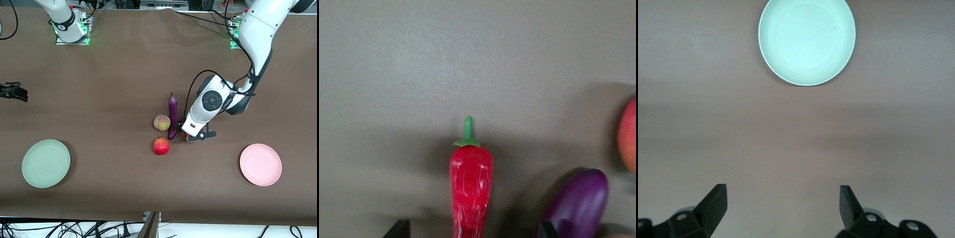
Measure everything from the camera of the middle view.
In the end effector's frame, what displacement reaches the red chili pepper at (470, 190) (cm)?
Left by 0.3 centimetres, up by 2.6 centimetres and forward by 0.1 centimetres.
